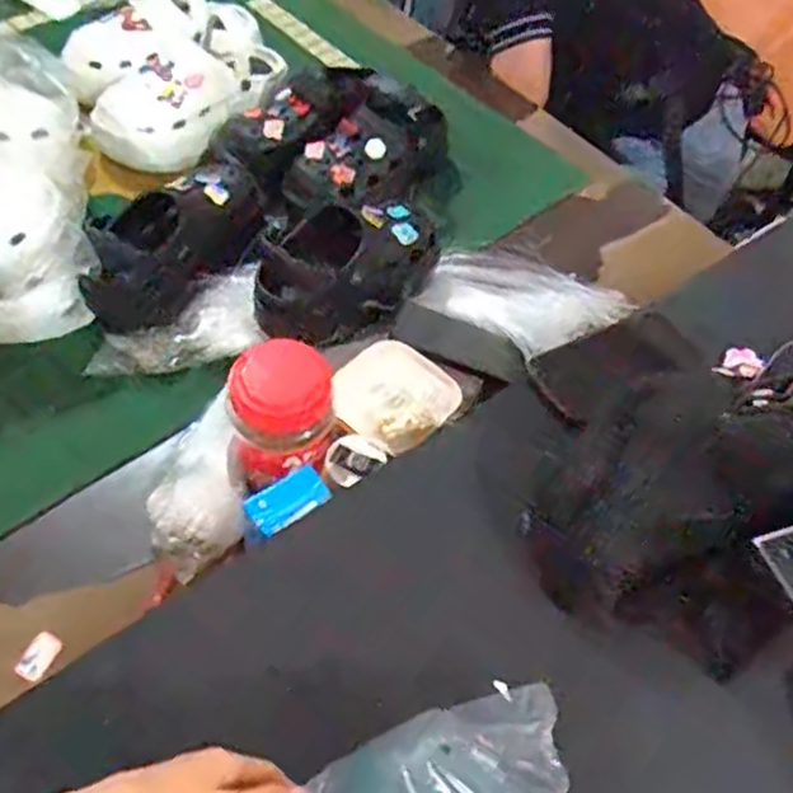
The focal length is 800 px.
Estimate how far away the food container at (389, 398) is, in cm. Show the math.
Edges: (350, 359), (434, 431)
True size ≈ 10.8 cm
Size in the image = √((434 - 350)² + (431 - 359)²) = 111 px
Depth = focal length · true size / size in the image = 800 · 10.8 / 111 = 77.8 cm
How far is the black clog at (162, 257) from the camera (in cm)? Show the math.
Edges: (85, 302), (269, 199)
True size ≈ 22.8 cm
Size in the image = √((269 - 85)² + (302 - 199)²) = 211 px
Depth = focal length · true size / size in the image = 800 · 22.8 / 211 = 86.4 cm
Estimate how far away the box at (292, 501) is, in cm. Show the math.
Edges: (246, 536), (328, 486)
True size ≈ 7.8 cm
Size in the image = √((328 - 246)² + (536 - 486)²) = 96 px
Depth = focal length · true size / size in the image = 800 · 7.8 / 96 = 65.0 cm
